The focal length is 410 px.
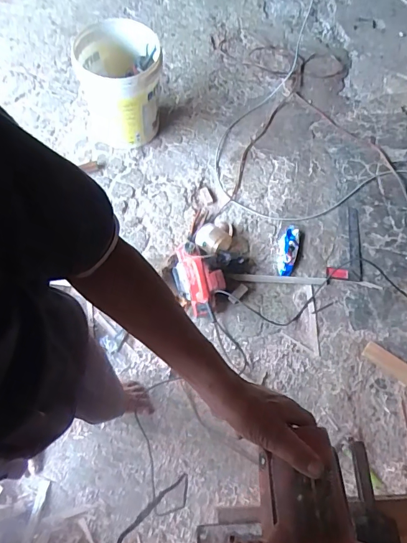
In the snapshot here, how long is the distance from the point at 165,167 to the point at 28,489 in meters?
1.180

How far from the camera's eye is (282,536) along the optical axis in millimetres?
357

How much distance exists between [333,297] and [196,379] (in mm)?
1058

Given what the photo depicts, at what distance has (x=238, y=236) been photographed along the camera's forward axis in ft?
4.874

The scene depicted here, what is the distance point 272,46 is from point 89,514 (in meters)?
1.936

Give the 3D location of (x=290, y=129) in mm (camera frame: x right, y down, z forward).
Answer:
(353, -576, 1659)

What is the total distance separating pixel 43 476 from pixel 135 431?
0.288m

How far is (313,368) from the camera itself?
1310 mm

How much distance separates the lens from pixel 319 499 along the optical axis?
0.415m

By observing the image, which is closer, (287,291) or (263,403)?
(263,403)

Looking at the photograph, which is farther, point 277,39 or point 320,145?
point 277,39

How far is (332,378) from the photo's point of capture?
1.295m

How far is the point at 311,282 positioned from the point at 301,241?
0.159m

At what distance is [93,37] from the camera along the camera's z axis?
1472 mm

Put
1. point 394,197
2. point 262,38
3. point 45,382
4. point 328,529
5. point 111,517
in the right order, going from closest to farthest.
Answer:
point 328,529 < point 45,382 < point 111,517 < point 394,197 < point 262,38

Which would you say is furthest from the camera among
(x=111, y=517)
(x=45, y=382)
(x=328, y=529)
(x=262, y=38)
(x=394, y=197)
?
(x=262, y=38)

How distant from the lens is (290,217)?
151.6 cm

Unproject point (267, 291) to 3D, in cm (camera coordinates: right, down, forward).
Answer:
(22.1, 7.0, 141.2)

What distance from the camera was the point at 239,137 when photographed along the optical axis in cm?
166.4

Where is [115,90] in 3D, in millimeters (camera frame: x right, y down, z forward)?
(-309, -635, 1431)

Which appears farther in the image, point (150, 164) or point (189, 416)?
point (150, 164)

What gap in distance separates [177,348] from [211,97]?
4.912 feet

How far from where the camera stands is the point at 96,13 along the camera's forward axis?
192.8cm
